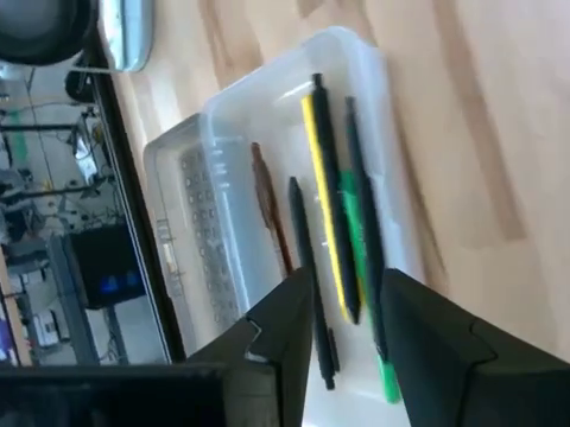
estimated 3D distance, the spot at (228,286) to the spot at (73,185):
3135 millimeters
the spot at (73,185) z-depth:
3053 millimeters
range to the spot at (108,216):
3012 millimeters
depth at the spot at (228,286):
353 millimeters
sensor-to-spot at (407,376) distance:
83 millimeters
camera range to the spot at (189,166):
366 millimeters
